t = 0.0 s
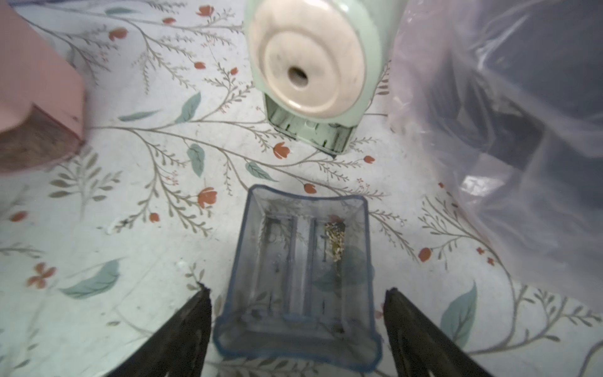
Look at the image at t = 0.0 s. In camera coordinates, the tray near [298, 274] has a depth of 11.5 cm.
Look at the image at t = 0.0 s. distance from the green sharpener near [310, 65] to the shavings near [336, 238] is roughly 8.4 cm
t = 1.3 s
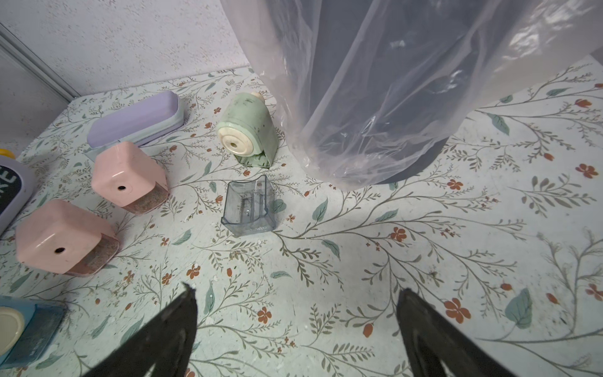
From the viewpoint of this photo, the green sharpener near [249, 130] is 25.7 cm away.
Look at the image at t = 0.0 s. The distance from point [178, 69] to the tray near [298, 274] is 17.2 cm.
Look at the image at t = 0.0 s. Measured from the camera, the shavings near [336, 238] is 12.2 cm away.
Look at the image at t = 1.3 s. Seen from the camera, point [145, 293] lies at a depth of 25.8 cm.
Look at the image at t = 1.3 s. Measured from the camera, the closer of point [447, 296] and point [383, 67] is point [383, 67].
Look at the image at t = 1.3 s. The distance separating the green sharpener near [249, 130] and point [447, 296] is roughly 26.2 cm.
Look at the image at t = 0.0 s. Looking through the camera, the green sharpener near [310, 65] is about 7.6 cm away.
